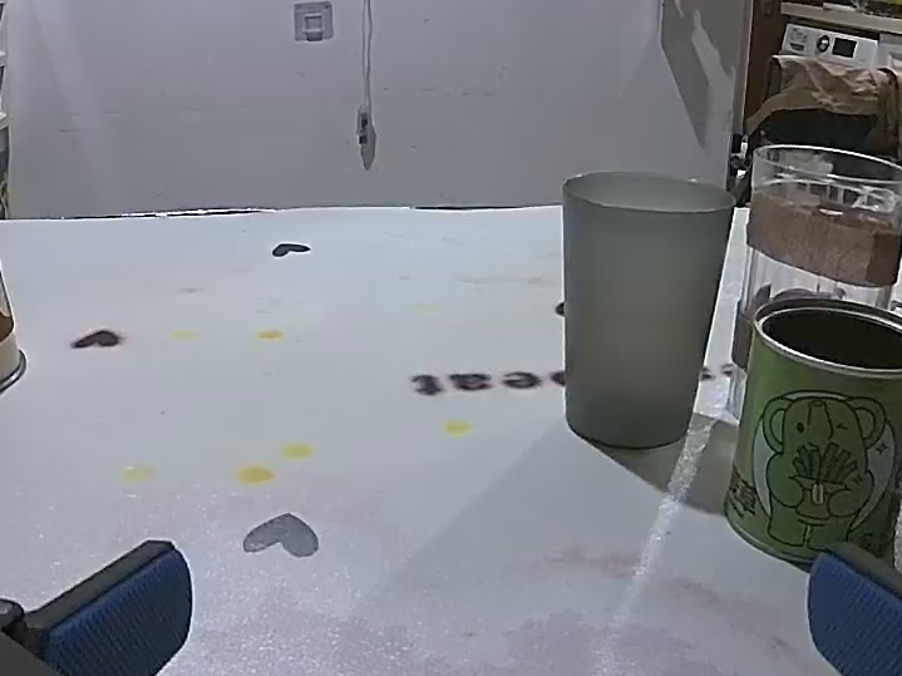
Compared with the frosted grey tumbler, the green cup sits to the right in the photo.
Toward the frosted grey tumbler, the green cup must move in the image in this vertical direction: up.
